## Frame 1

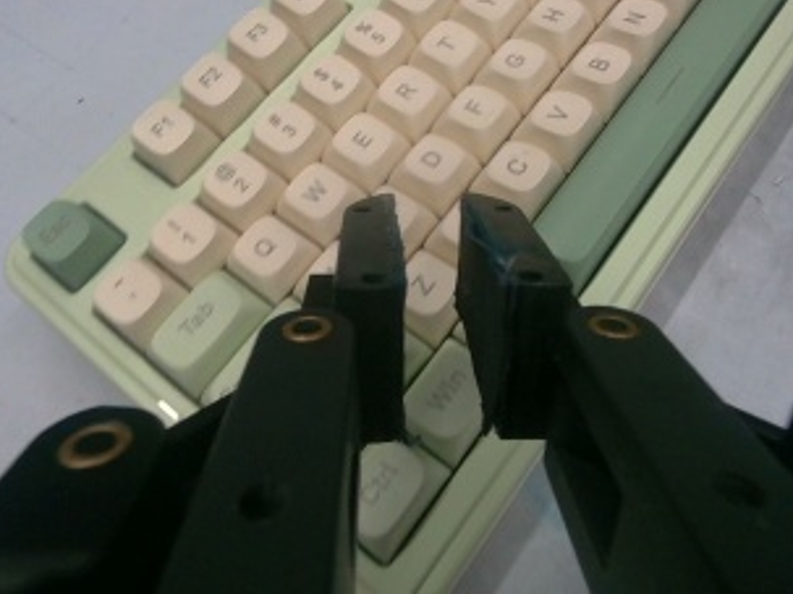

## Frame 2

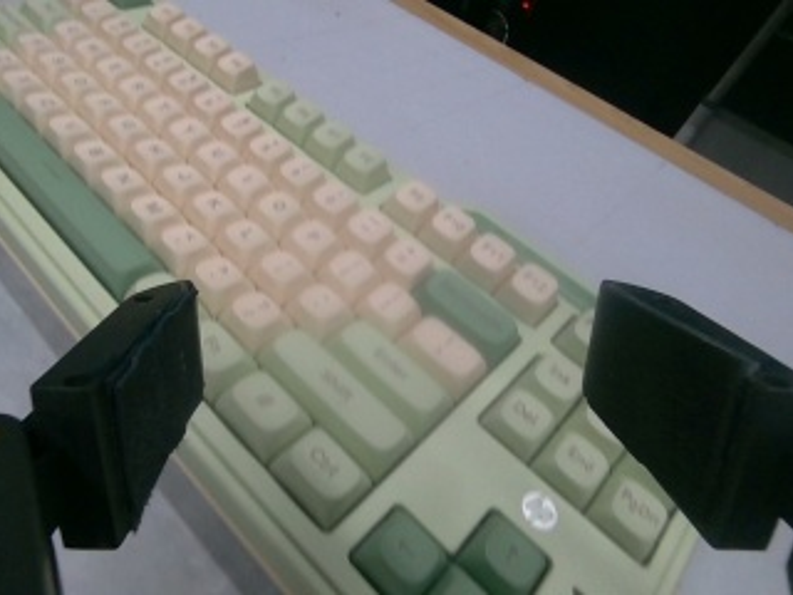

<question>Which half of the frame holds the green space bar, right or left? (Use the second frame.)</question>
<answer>Left</answer>
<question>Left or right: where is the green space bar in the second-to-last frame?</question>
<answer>Right</answer>
